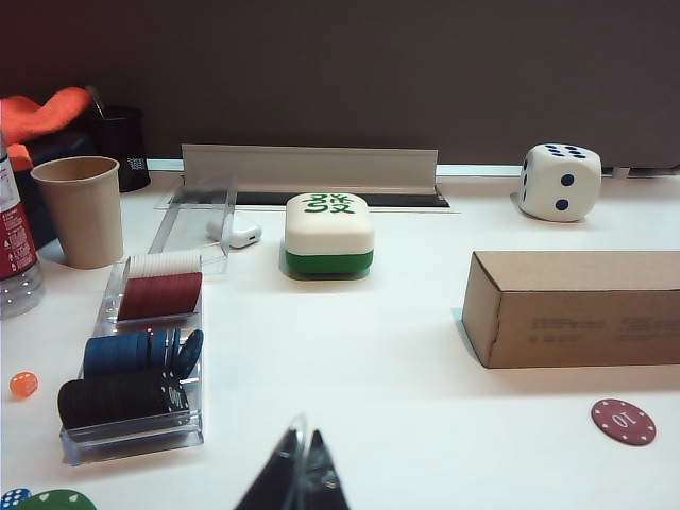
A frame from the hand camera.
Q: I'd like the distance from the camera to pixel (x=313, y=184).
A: 71 centimetres.
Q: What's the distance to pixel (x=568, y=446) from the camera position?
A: 30 centimetres.
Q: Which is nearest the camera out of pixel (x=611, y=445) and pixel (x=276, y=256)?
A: Pixel (x=611, y=445).
